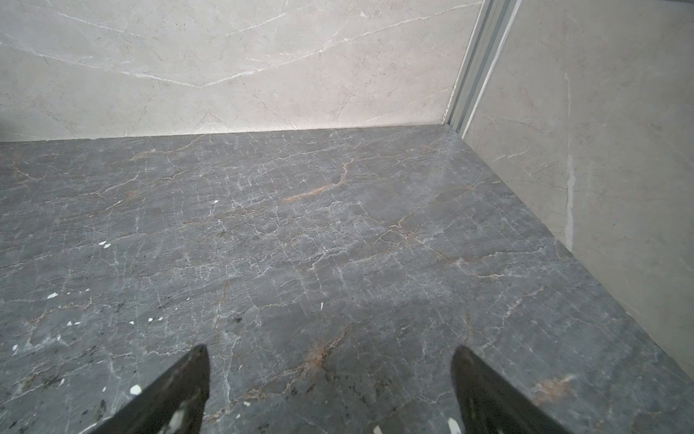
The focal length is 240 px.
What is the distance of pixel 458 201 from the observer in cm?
29.8

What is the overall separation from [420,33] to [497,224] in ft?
0.964

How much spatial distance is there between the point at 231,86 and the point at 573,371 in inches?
19.53

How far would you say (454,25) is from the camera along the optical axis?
0.371 metres

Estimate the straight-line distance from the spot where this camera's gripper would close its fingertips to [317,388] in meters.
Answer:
0.092

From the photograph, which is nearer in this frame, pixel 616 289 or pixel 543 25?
pixel 616 289

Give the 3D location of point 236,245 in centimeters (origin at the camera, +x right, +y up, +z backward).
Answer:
(-9.6, -2.6, -24.6)

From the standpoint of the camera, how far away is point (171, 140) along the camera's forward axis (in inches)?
14.89

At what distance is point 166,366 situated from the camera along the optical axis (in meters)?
0.172

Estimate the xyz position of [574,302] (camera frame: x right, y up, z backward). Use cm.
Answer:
(21.3, -6.9, -21.2)

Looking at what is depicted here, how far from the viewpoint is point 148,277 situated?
0.716 ft

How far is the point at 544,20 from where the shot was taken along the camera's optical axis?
0.309 m

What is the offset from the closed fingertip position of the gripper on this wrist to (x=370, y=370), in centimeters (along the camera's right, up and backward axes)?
(2.9, -5.1, -7.9)

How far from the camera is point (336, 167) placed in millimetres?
340

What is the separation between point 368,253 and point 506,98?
33.2 cm

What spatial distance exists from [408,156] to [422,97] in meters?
0.145

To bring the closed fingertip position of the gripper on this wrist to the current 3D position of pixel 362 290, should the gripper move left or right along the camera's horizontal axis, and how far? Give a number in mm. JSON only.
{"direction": "right", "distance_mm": 29}

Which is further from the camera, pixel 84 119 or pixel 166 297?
pixel 84 119

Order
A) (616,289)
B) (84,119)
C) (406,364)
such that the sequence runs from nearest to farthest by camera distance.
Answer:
1. (406,364)
2. (616,289)
3. (84,119)

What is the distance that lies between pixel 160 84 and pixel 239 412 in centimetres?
42.6

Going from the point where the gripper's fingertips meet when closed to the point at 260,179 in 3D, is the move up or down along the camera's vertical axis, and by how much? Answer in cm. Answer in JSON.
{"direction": "up", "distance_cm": 9.7}

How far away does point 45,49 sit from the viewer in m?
0.325

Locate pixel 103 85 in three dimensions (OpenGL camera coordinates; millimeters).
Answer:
(-337, 184, -361)

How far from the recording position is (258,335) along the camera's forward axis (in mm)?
187

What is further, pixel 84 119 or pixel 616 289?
pixel 84 119

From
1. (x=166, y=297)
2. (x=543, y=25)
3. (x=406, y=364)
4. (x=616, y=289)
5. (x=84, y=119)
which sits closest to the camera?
(x=406, y=364)

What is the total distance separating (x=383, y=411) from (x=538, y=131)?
378mm
